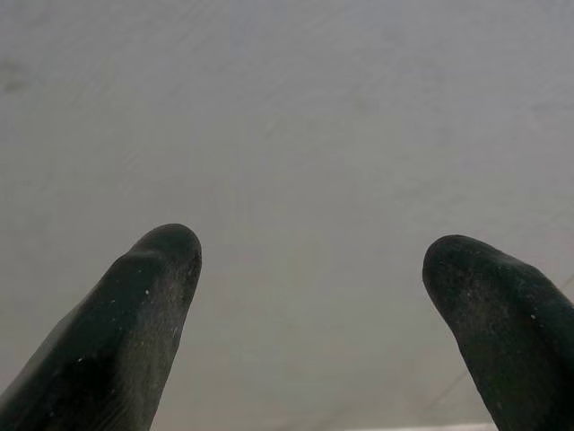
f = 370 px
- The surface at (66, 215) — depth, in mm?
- 248mm.
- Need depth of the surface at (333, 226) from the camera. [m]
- Depth: 0.281m.
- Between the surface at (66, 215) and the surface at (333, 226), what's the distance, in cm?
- Roughly 18.9cm in a straight line.
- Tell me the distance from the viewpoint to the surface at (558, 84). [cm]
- The surface at (558, 84) sits about 21.7cm away.
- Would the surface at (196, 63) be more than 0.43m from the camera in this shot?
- no
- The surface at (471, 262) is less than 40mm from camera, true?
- no
